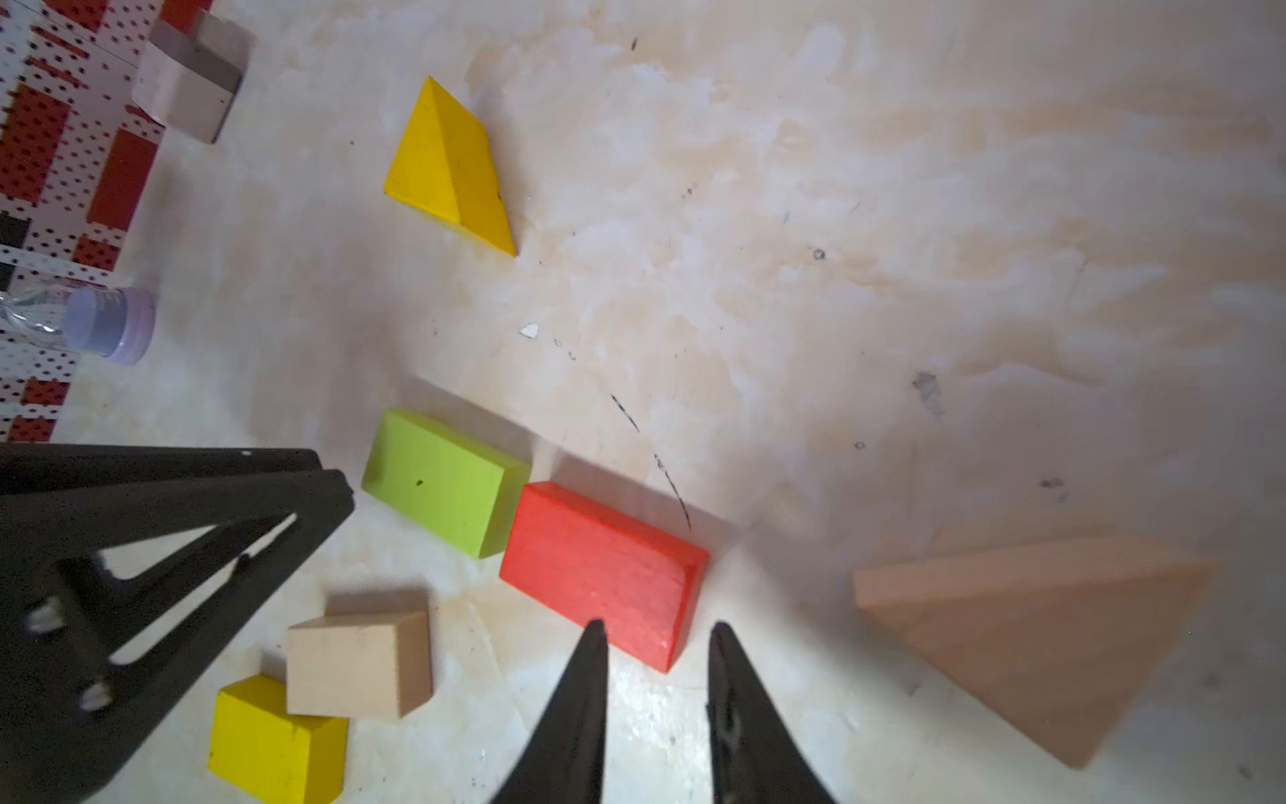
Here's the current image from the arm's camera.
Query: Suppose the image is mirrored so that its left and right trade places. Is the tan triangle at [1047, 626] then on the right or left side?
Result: left
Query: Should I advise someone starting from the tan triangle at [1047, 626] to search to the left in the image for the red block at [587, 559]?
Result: yes
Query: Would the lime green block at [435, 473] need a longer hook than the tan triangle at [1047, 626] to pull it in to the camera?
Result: yes
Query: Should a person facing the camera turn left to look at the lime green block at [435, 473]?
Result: no
